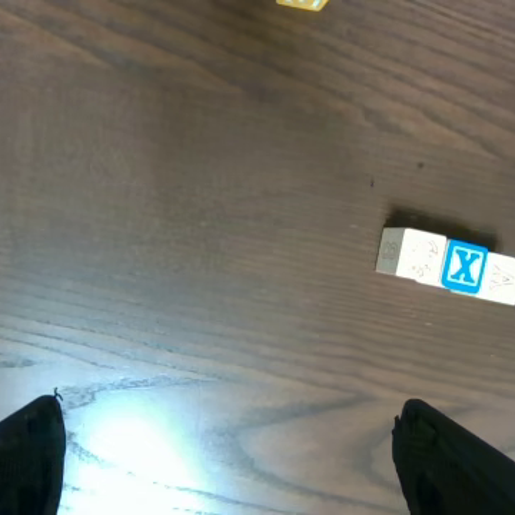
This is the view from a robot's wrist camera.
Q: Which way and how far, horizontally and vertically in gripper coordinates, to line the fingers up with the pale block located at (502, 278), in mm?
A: right by 176, down by 70
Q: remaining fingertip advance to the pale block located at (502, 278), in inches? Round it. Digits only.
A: 8
